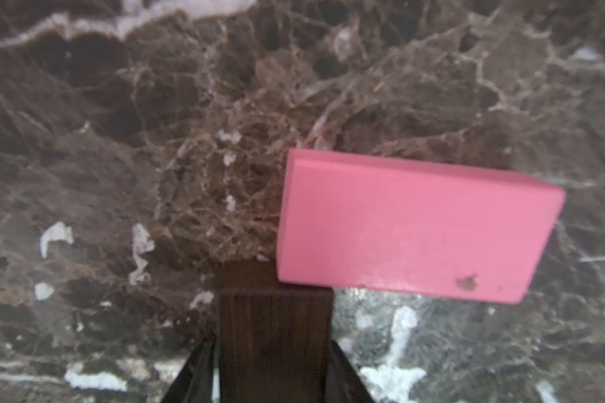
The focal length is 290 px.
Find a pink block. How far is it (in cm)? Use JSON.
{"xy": [392, 225], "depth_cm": 6.6}
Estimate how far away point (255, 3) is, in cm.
6.6
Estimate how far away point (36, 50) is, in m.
0.069
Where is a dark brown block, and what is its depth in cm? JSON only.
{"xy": [273, 317], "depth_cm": 7.3}
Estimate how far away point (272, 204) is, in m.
0.080
